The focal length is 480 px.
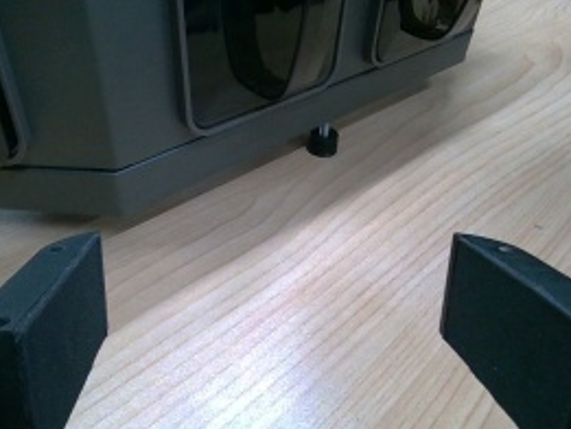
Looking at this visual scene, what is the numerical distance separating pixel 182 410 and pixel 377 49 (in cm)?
18.6

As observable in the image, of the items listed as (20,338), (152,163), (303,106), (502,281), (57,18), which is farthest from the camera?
(303,106)

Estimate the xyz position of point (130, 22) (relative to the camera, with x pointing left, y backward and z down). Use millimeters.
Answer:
(47, -142, -58)

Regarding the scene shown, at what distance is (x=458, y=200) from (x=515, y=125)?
93 mm

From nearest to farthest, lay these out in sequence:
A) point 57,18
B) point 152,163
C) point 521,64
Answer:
point 57,18 → point 152,163 → point 521,64

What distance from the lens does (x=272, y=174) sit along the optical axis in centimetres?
23.5

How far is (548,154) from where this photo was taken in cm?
27.2

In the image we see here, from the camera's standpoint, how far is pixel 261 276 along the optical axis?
181 millimetres

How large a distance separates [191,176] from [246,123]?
3.2cm

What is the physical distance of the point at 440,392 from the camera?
15.1cm

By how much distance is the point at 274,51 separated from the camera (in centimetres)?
17.3

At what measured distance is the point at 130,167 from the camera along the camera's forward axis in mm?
165

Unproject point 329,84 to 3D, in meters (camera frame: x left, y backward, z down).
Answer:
(-0.019, -0.222, -0.059)

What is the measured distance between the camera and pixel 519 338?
8.2 cm

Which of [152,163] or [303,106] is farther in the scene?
[303,106]

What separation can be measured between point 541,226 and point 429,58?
11.9 centimetres

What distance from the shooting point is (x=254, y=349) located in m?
0.156

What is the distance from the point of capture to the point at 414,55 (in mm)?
273

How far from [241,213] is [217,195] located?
17 millimetres

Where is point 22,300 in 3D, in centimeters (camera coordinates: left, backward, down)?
(4.0, -6.8, 1.3)

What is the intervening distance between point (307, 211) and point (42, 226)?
0.114 metres

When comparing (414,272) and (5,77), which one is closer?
(5,77)

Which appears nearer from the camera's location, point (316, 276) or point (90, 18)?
point (90, 18)
